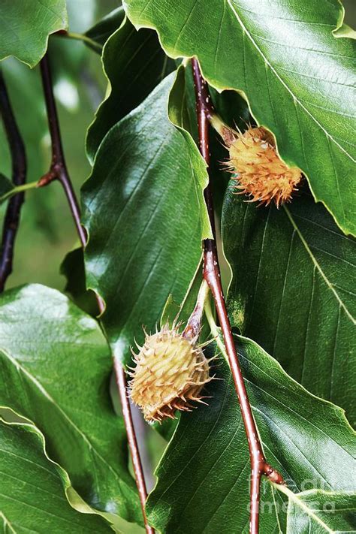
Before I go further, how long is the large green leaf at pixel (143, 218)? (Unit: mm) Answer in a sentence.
From one end to the other, the large green leaf at pixel (143, 218) is roughly 72 mm.

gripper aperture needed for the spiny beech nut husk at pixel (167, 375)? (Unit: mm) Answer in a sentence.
The spiny beech nut husk at pixel (167, 375) is approximately 20 mm in width.

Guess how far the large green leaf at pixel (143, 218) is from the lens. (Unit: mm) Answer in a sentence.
The large green leaf at pixel (143, 218) appears at a camera distance of 285 mm.

